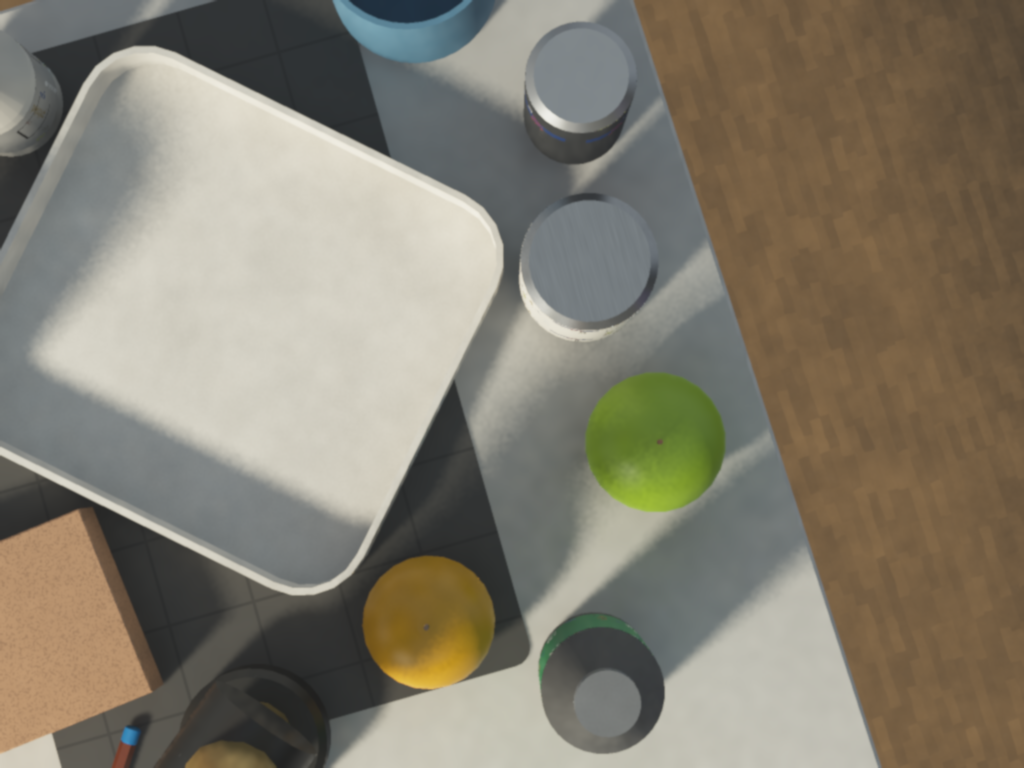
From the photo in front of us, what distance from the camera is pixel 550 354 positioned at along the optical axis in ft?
4.133

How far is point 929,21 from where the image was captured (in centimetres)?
215.2

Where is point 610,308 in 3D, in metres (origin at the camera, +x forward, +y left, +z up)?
(1.138, -0.047, 0.036)

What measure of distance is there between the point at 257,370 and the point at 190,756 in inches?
9.60

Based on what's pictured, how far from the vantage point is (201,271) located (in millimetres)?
1257

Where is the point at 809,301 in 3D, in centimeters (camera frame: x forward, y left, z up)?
(214.5, -26.6, 7.4)

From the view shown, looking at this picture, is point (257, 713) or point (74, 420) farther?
point (74, 420)

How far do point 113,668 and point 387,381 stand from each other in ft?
0.669

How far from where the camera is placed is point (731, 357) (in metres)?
1.260

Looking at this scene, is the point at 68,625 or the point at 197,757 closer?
the point at 197,757

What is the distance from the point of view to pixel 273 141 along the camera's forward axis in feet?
4.130

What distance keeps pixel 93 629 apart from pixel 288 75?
0.306 meters

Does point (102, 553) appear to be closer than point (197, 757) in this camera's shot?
No

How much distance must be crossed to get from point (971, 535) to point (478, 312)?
3.367 feet

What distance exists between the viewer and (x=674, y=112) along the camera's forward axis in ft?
7.053

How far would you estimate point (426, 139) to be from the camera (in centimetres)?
126.3

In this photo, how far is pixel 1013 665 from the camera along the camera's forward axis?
2.136m
